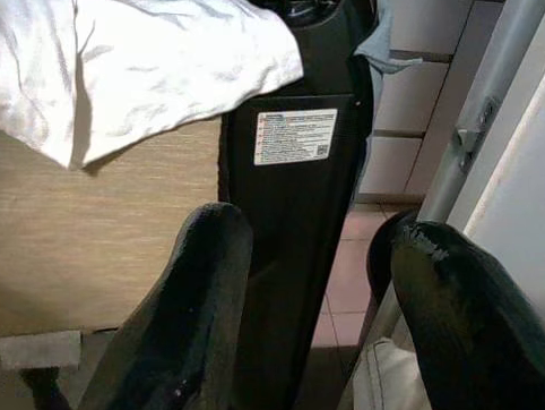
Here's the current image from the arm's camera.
Is the spot at pixel 413,327 nearer to the point the photo was taken from than the spot at pixel 197,45? Answer: Yes.
Find the difference in distance from the camera, the spot at pixel 316,219 versus the spot at pixel 97,33. Answer: 14.2 centimetres.
What is the depth value of the spot at pixel 72,127? Answer: 27.8 centimetres.
What depth would a depth sensor at the camera report for the spot at pixel 476,121? Answer: 30.9 centimetres.
Is the spot at pixel 48,254 less than 80 centimetres from the camera? Answer: Yes.
Next, the distance between the spot at pixel 48,254 and the spot at pixel 197,45. Answer: 20.5 centimetres.
